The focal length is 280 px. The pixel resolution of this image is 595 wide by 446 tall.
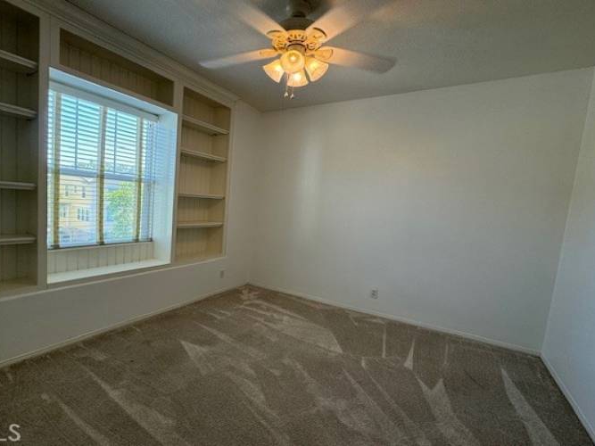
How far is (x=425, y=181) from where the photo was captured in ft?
10.3

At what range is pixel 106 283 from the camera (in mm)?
2380

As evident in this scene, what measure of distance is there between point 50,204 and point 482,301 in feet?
13.6

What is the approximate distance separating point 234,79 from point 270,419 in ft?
10.4

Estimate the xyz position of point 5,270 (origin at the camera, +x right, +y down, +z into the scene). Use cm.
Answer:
(-228, 37, 199)

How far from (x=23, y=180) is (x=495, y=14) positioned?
3.54 metres

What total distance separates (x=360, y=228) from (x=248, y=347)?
192 centimetres

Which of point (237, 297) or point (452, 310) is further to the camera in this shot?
point (237, 297)

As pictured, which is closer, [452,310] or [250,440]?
[250,440]

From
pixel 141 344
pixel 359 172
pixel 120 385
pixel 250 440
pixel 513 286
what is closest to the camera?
pixel 250 440

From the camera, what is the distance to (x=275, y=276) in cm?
406

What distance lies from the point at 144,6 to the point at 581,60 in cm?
343

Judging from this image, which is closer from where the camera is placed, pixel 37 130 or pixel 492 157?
pixel 37 130

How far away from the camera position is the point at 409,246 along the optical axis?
10.6 feet

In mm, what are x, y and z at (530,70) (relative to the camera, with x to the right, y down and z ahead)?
(2052, -1358, 2601)

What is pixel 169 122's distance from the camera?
290 cm

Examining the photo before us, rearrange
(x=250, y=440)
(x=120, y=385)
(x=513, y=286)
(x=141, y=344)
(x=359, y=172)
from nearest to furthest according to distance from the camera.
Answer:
(x=250, y=440)
(x=120, y=385)
(x=141, y=344)
(x=513, y=286)
(x=359, y=172)

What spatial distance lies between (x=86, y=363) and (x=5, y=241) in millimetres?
1035

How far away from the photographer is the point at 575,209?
2513mm

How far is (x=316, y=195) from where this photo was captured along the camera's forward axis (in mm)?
3735

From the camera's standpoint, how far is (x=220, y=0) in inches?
71.0

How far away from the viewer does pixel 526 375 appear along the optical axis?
2402 millimetres

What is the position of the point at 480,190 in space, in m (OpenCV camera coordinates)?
(1.83, -0.33, 2.92)
